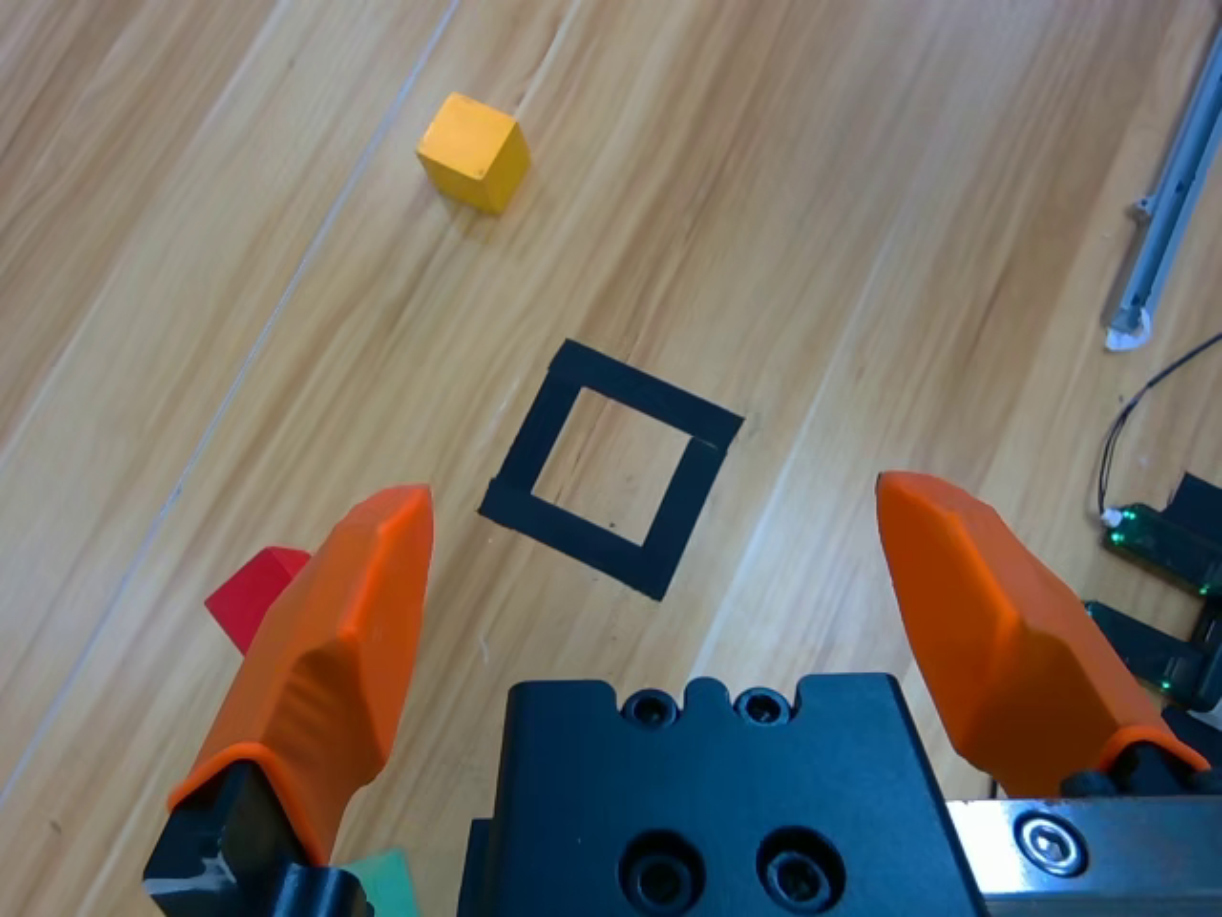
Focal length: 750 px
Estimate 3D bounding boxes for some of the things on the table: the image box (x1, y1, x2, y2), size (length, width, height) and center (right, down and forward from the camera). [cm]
orange cube: [416, 94, 529, 214], [4.5, 4.4, 4.0], [-7.0, -15.5, 39.7] cm

